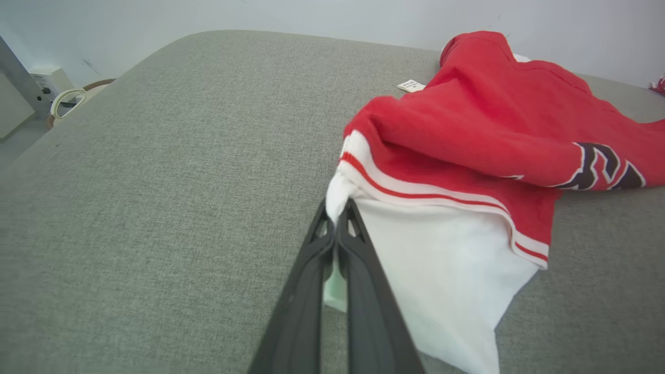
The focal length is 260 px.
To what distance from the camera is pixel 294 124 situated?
218mm

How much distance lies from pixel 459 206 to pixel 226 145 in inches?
6.73

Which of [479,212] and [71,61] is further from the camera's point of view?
[71,61]

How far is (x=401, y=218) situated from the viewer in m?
0.138

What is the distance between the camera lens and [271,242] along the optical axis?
6.14 inches

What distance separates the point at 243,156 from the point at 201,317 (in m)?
0.110

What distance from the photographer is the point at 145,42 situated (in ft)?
1.854

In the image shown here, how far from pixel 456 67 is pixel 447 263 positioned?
174 millimetres

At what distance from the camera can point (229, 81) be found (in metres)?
0.264

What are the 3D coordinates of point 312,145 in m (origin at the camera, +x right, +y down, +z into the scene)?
(-0.014, -0.028, 0.203)

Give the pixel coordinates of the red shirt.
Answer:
(493,124)

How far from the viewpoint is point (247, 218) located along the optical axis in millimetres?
164

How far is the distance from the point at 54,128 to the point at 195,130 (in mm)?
150

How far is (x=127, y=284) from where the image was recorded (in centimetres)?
13.9

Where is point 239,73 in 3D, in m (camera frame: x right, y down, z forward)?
(-0.099, -0.117, 0.275)

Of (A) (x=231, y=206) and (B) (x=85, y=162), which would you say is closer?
(A) (x=231, y=206)

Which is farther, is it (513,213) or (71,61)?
(71,61)

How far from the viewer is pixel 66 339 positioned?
0.407 ft
